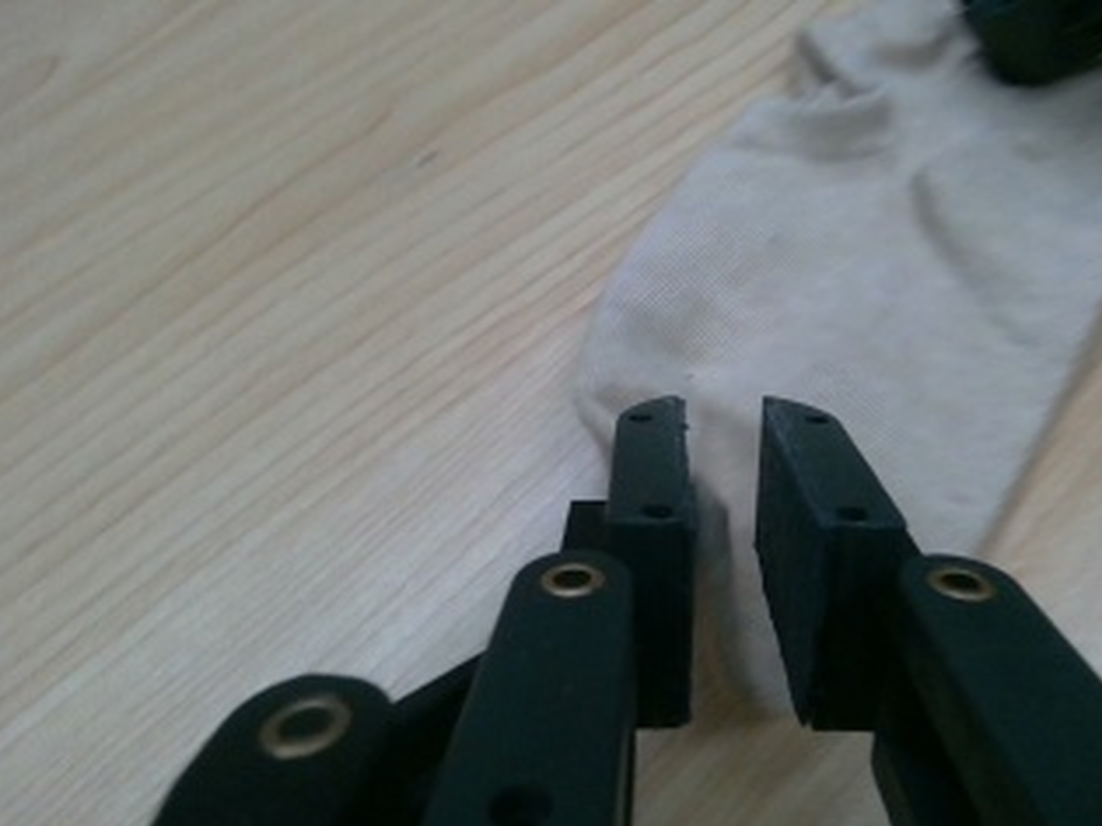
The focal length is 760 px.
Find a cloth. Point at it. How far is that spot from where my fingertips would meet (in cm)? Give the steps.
Where the fingertips would meet: pixel (712, 471), depth ≈ 11.4 cm
Cloth: pixel (872, 271), depth ≈ 14.5 cm
Ahead = object depth - fingertip depth = 14.5 - 11.4 = 3.1 cm
Right of the fingertips ≈ 3.3 cm
Down from the fingertips ≈ -3.6 cm
Total distance = sqrt(ahead^2 + right^2 + down^2) = sqrt(3.1^2 + 3.3^2 + (-3.6)^2) = 5.8 cm
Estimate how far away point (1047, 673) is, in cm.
5.8
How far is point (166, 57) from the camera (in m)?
0.207
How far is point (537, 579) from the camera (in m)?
0.071
